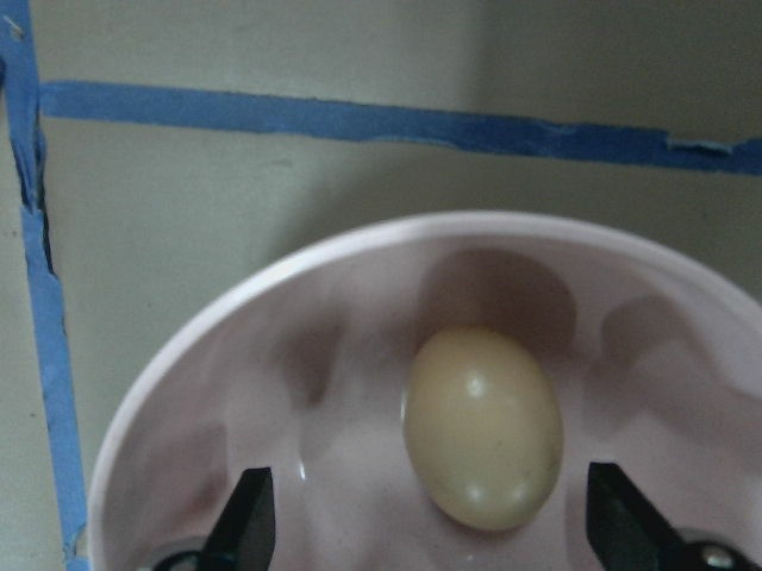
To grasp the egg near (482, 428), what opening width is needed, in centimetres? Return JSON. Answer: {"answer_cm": 4.2}
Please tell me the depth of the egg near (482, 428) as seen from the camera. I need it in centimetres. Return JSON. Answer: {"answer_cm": 13.9}
